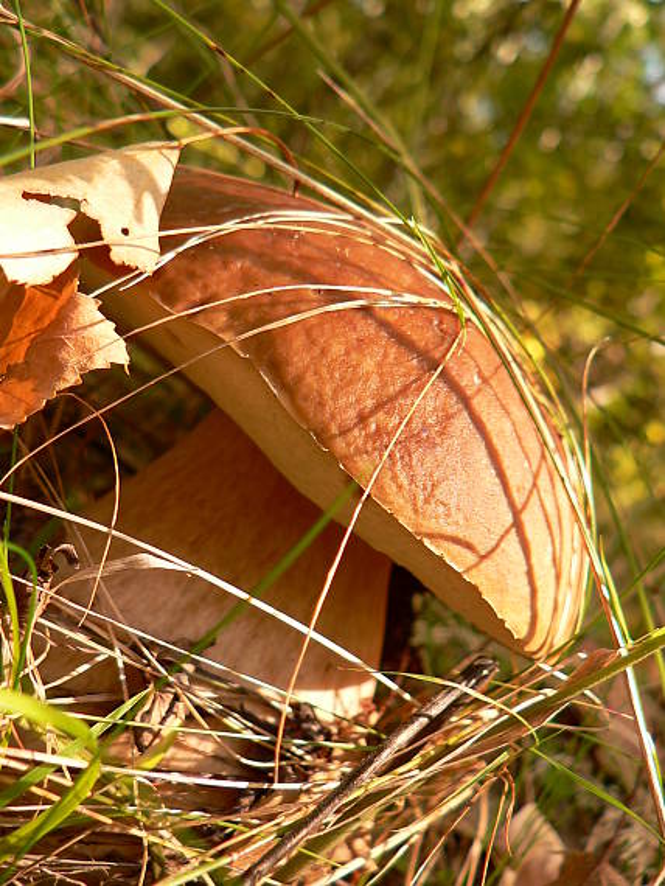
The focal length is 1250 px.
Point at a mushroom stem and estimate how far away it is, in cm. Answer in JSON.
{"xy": [240, 551], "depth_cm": 25.5}
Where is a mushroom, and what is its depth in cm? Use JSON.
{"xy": [369, 397], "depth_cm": 22.2}
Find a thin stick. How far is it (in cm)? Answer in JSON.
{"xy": [370, 768], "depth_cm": 22.2}
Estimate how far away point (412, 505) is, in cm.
22.0
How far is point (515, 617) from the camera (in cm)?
23.2
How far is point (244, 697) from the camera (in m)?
0.24
